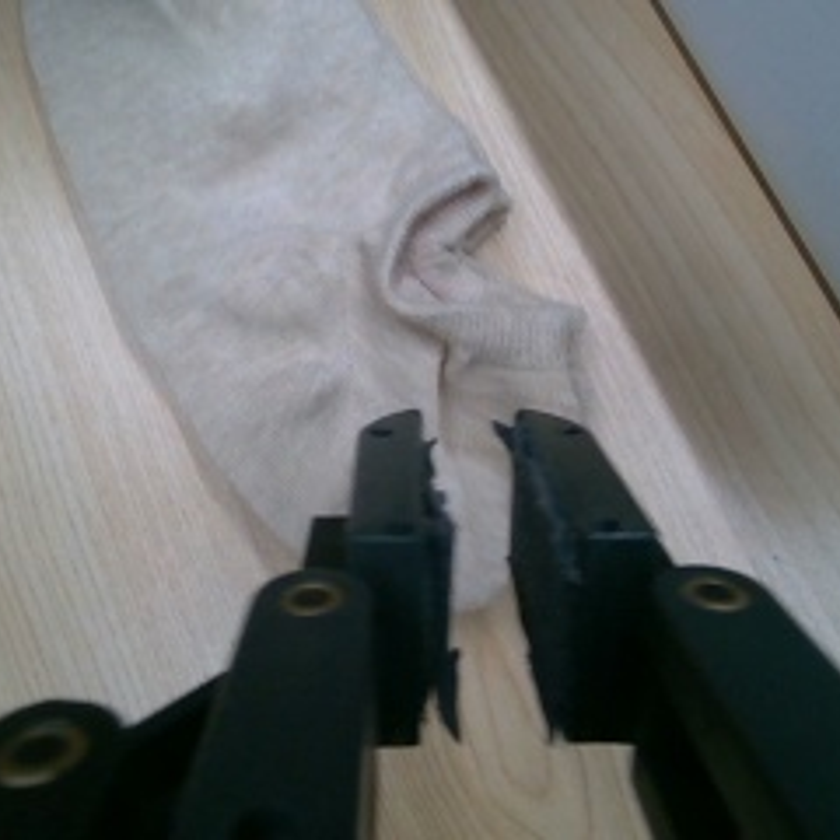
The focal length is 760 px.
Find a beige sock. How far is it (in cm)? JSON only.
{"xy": [288, 201], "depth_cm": 17.6}
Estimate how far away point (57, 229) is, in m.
0.176
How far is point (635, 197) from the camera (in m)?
0.176
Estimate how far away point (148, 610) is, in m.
0.159
